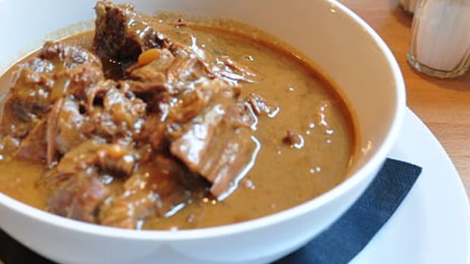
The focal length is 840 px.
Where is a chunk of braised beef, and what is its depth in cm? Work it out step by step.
Position in the image: (213, 135)
Opposite edges: (197, 82), (229, 193)
Apparent span = √((229 − 197)² + (193 − 82)²) = 116 px
True span ≈ 5.1 cm
Depth = focal length × true span / apparent span = 840 × 5.1 / 116 = 36.9 cm
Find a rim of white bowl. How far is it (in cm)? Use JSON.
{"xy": [193, 231], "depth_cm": 30.1}
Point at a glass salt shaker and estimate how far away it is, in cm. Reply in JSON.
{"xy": [455, 6], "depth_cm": 49.2}
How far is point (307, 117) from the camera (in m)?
0.408
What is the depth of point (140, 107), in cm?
39.3
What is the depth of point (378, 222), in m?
0.373
